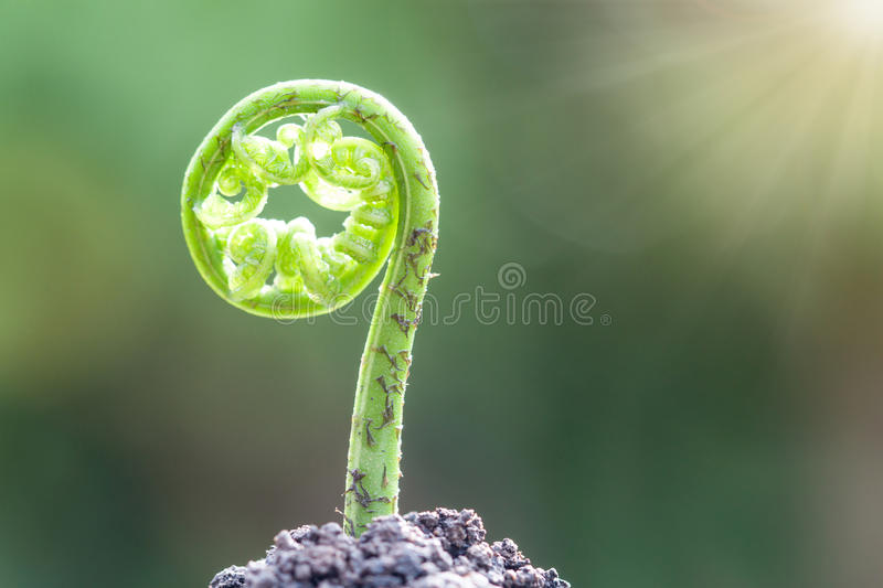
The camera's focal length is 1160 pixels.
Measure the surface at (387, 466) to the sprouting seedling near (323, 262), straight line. approx. 0.025 m
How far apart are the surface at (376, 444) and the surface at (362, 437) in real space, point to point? approx. 0.002 m
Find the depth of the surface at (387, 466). approx. 0.137 m
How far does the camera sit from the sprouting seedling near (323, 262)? approx. 0.139 m
